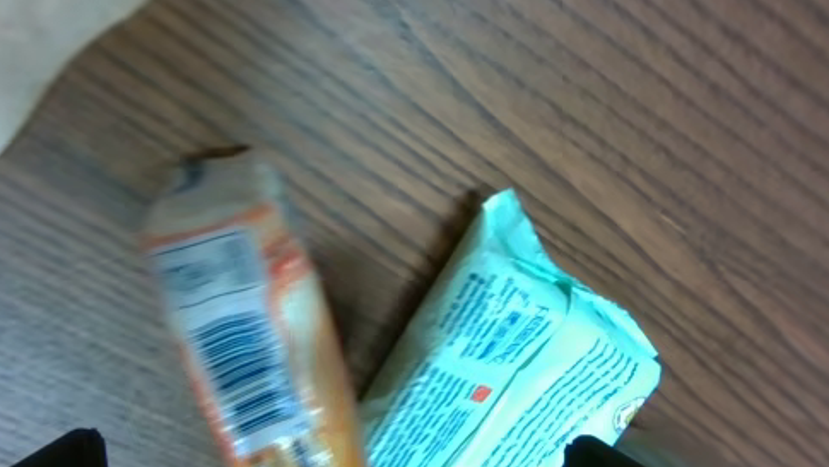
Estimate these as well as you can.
Which is the farther of the pale green packet at (520, 372) and the orange-and-white plastic packet at (243, 300) from the gripper's fingertips?
The pale green packet

To get to the pale green packet at (520, 372), which way along the depth axis does the black-striped barcode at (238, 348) move, closer to the camera or farther from it?
Farther

Would a straight approach by the gripper miss the black-striped barcode by more than 10 millimeters? Yes or no?
Yes

